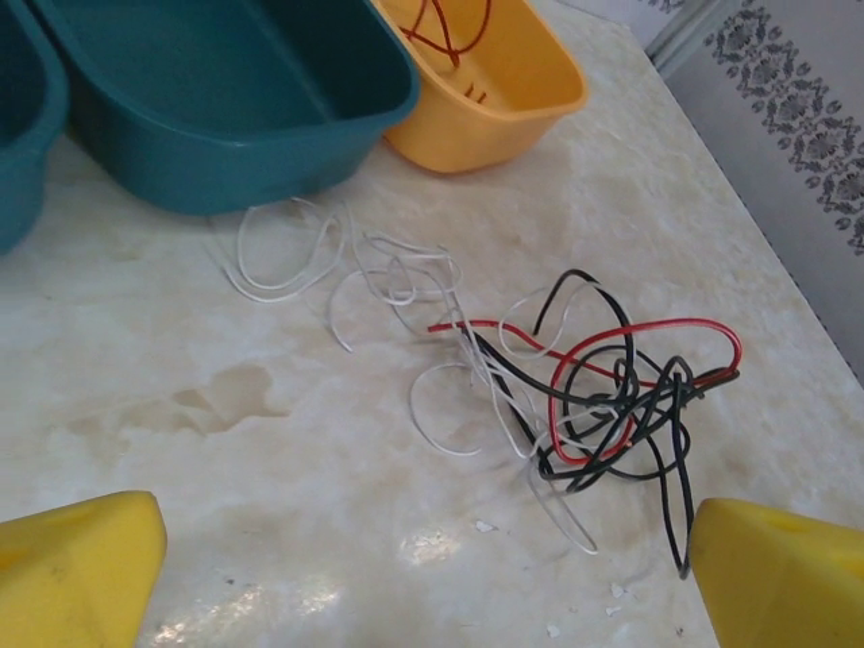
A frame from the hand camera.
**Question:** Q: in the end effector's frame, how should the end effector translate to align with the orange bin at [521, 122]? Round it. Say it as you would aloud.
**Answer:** Right: six centimetres, up: four centimetres

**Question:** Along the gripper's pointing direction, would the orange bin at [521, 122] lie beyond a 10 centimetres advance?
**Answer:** Yep

